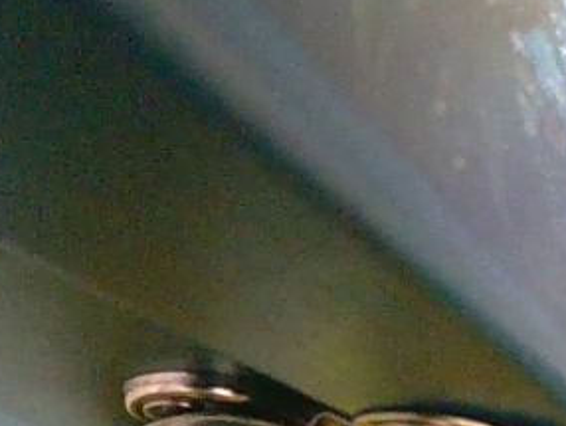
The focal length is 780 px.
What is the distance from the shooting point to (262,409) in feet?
0.27

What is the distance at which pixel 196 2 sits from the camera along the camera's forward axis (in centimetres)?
3.9

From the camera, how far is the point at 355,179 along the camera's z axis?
1.90 inches

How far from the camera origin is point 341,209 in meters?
0.05

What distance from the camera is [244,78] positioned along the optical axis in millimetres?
42
